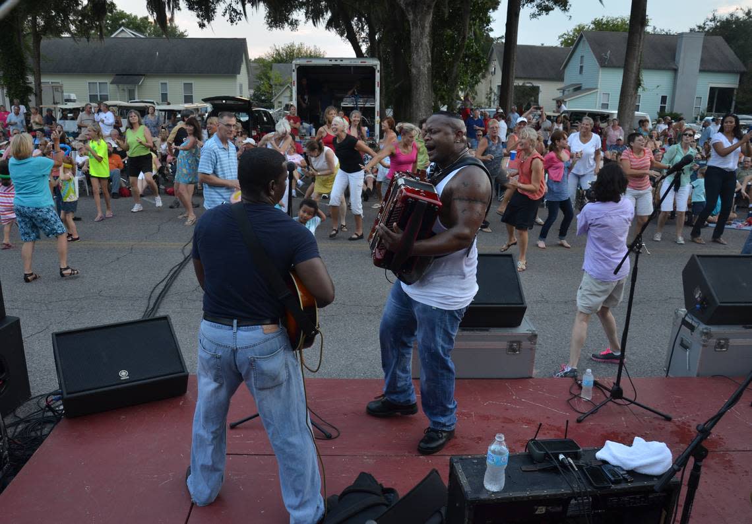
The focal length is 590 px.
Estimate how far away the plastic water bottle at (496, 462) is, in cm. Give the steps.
Edges: (500, 433), (493, 492)
True size parallel to the image plane ≈ 25.1 cm
Apparent size = sqrt((500 - 493)^2 + (492 - 433)^2) = 59 px
Distance from the camera = focal length * true size / apparent size = 590 * 25.1 / 59 = 251.0 cm
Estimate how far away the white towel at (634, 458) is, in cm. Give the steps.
Edges: (597, 450), (671, 465)
True size parallel to the image plane ≈ 33.4 cm
Apparent size = sqrt((671 - 597)^2 + (465 - 450)^2) = 76 px
Distance from the camera = focal length * true size / apparent size = 590 * 33.4 / 76 = 259.3 cm
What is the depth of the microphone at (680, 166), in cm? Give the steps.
Edges: (667, 175), (693, 156)
True size parallel to the image plane ≈ 20.9 cm
Apparent size = sqrt((693 - 667)^2 + (175 - 156)^2) = 32 px
Distance from the camera = focal length * true size / apparent size = 590 * 20.9 / 32 = 385.3 cm
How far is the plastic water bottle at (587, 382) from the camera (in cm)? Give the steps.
Edges: (589, 368), (585, 400)
True size parallel to the image plane ≈ 23.3 cm
Apparent size = sqrt((589 - 585)^2 + (400 - 368)^2) = 32 px
Distance from the camera = focal length * true size / apparent size = 590 * 23.3 / 32 = 429.6 cm
